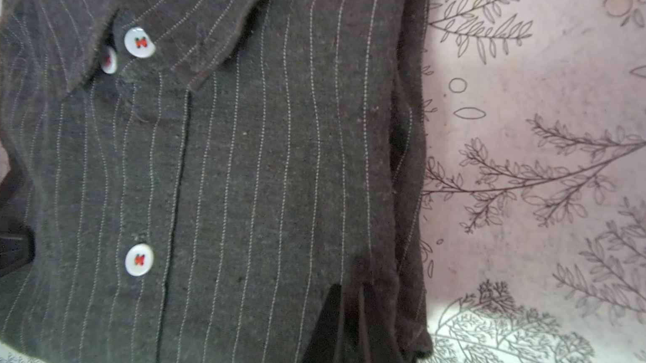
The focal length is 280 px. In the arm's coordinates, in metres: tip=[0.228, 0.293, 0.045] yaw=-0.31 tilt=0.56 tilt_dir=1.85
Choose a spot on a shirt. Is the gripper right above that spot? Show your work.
Shirt: pixel (240, 155)
Going straight down, the gripper lands at: (356, 289)
Gap right in the picture ≈ -0.050 m
Gap up in the picture ≈ 0.045 m
Picture right, in the arm's axes = (cos(yaw), sin(yaw)) = (cos(-0.31), sin(-0.31)) = (0.952, -0.305)
Picture up, in the arm's axes = (-sin(yaw), cos(yaw)) = (0.305, 0.952)
Move = gap right × picture right + gap up × picture up = -0.050 × (0.952, -0.305) + 0.045 × (0.305, 0.952) = (-0.034, 0.058) m
New position = tip + move = (0.228, 0.293) + (-0.034, 0.058) = (0.194, 0.351) m
Distance to move = √((-0.034)² + 0.058²) = 0.067 m
Lined up (within 0.02 m)? 0.067 ≥ 0.02, so no
